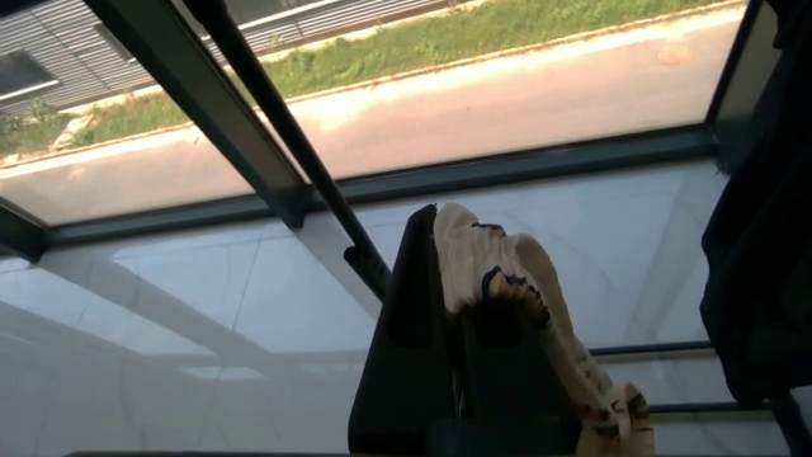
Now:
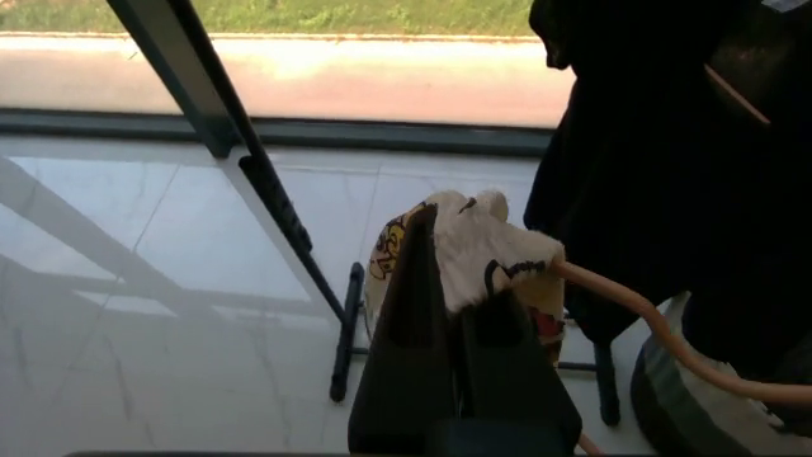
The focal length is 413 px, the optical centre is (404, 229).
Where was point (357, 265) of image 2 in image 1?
hidden
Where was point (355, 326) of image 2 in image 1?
hidden
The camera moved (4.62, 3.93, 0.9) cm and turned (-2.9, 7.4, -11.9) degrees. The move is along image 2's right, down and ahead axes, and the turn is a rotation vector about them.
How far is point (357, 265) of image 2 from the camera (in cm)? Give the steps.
Match in image 1: hidden, so can't triangulate
Depth by eye ≈ 102.0 cm
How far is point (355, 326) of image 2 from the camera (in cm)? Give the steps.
Match in image 1: hidden, so can't triangulate
Depth by eye ≈ 96.9 cm
